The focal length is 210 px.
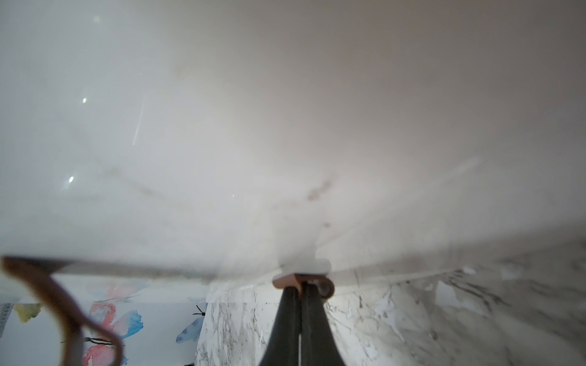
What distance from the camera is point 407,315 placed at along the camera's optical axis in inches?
3.99

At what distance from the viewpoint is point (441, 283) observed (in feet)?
0.304

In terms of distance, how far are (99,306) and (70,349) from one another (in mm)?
520

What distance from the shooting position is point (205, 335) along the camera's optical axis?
0.408 meters

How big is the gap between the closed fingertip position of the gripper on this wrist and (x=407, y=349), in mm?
59

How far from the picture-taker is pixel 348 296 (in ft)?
0.444

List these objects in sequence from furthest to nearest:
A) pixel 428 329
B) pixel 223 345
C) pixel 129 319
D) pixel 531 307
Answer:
pixel 129 319, pixel 223 345, pixel 428 329, pixel 531 307

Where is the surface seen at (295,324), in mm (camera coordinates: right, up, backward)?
(0, -46, -70)

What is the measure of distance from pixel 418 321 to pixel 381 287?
2.2 cm

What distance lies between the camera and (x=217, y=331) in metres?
0.348

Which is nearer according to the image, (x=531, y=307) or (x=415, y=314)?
(x=531, y=307)

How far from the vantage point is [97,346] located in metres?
0.417

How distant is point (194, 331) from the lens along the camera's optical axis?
0.499m

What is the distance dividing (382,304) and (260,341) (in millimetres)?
163

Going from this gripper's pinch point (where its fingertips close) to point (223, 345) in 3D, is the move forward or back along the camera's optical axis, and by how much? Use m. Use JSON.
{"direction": "forward", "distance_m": 0.213}

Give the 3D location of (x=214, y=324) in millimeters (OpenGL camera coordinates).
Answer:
(-144, -242, -370)

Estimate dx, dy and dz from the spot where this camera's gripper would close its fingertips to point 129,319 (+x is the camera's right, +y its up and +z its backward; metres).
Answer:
(-0.358, -0.229, -0.348)

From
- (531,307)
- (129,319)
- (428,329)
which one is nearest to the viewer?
(531,307)

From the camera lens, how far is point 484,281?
8.1 centimetres

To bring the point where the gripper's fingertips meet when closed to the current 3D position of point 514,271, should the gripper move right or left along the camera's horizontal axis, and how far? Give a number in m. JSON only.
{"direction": "right", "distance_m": 0.080}

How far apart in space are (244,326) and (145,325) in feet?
1.177

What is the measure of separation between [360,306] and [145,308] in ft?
1.762

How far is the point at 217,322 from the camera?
0.361 meters

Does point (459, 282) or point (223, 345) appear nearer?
point (459, 282)

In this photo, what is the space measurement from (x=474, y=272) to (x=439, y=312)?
2.3 cm

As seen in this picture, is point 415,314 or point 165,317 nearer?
point 415,314

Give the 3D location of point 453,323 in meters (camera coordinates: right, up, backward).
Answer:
(0.067, -0.056, -0.086)
